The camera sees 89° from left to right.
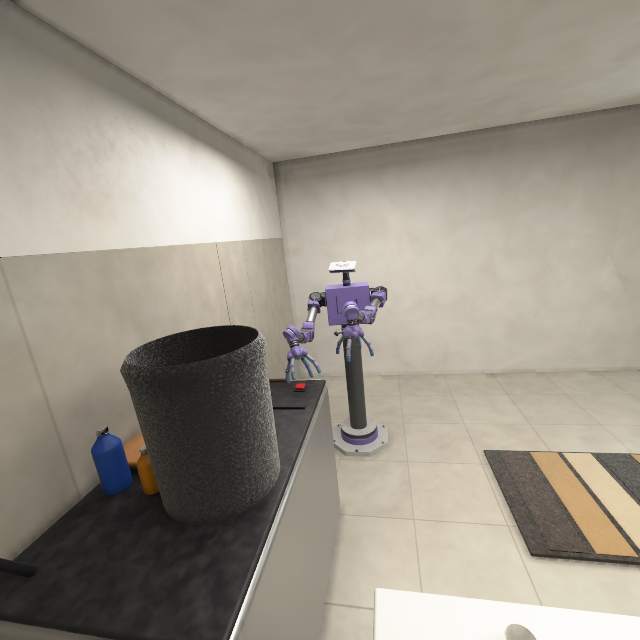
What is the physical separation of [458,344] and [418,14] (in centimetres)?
324.0

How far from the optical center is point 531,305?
3674 millimetres

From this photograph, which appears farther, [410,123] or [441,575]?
[410,123]

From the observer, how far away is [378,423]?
3.096 meters

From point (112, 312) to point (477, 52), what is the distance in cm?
233.5

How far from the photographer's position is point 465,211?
139.75 inches

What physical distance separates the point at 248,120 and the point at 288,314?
217.5 centimetres

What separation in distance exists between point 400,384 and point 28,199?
11.881 feet

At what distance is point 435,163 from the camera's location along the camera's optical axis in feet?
11.426

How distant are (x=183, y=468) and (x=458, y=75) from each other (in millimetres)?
2607

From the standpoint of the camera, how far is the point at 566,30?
168.0cm

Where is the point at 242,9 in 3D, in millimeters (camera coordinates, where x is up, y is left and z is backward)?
(1219, 304, -1282)

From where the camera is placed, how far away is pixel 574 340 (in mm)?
3688

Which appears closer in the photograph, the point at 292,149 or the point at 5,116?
the point at 5,116

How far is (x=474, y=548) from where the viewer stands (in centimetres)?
186.5

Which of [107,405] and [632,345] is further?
[632,345]

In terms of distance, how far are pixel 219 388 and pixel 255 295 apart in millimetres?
2176

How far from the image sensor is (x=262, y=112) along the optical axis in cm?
231.0

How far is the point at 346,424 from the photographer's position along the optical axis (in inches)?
116.86

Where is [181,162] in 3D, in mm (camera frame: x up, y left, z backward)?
(985, 866, -2041)

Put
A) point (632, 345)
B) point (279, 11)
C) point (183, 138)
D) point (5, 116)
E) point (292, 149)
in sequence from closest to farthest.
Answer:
point (5, 116), point (279, 11), point (183, 138), point (292, 149), point (632, 345)

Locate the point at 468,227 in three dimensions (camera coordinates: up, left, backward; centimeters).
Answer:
(101.6, -163.1, -358.5)

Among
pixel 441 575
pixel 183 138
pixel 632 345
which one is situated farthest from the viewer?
pixel 632 345
